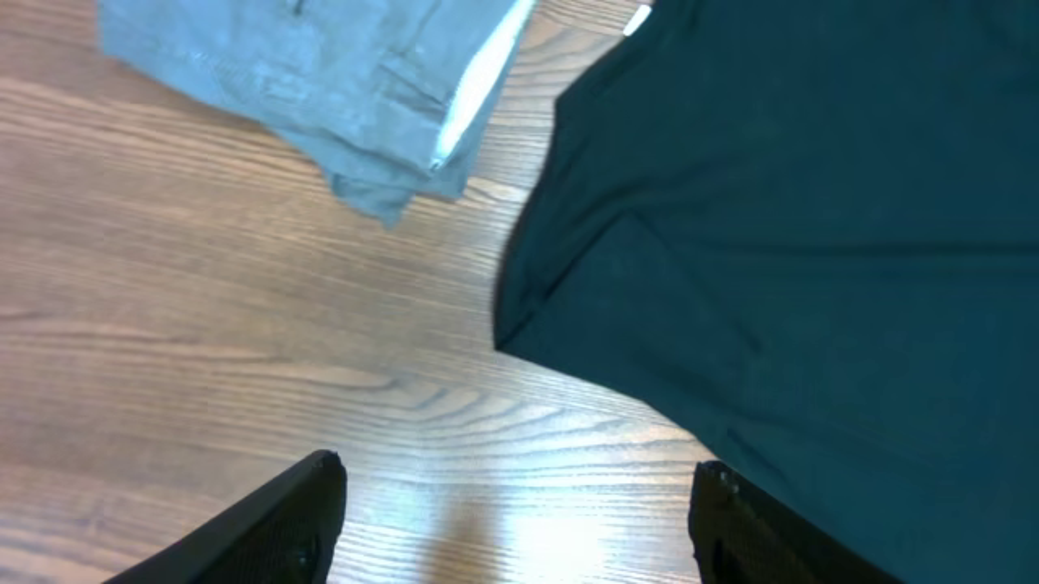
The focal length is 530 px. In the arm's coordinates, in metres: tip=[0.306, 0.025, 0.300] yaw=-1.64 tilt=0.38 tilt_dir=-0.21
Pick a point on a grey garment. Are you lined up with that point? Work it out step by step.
Grey garment: pixel (341, 70)
Spot straight below the gripper: (495, 305)
Offset right in the picture ≈ -0.097 m
Offset up in the picture ≈ 0.151 m
Picture right, in the arm's axes = (cos(yaw), sin(yaw)) = (cos(-1.64), sin(-1.64)) = (-0.069, -0.998)
Picture up, in the arm's axes = (-sin(yaw), cos(yaw)) = (0.998, -0.069)
Move = offset right * picture right + offset up * picture up = -0.097 * (-0.069, -0.998) + 0.151 * (0.998, -0.069) = (0.157, 0.086) m
Target = tip + move = (0.306, 0.025) + (0.157, 0.086) = (0.463, 0.111) m
Length of the move = sqrt(0.157^2 + 0.086^2) = 0.179 m
Lined up (within 0.02 m)? 0.179 >= 0.02, so no
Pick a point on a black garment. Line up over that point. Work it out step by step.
Black garment: pixel (770, 273)
Spot straight below the gripper: (495, 305)
Offset right in the picture ≈ 0.215 m
Offset up in the picture ≈ 0.027 m
Picture right, in the arm's axes = (cos(yaw), sin(yaw)) = (cos(-1.64), sin(-1.64)) = (-0.069, -0.998)
Picture up, in the arm's axes = (-sin(yaw), cos(yaw)) = (0.998, -0.069)
Move = offset right * picture right + offset up * picture up = 0.215 * (-0.069, -0.998) + 0.027 * (0.998, -0.069) = (0.012, -0.216) m
Target = tip + move = (0.306, 0.025) + (0.012, -0.216) = (0.318, -0.191) m
Length of the move = sqrt(0.012^2 + (-0.216)^2) = 0.216 m
Lined up before moving (within 0.02 m)? 0.216 >= 0.02, so no
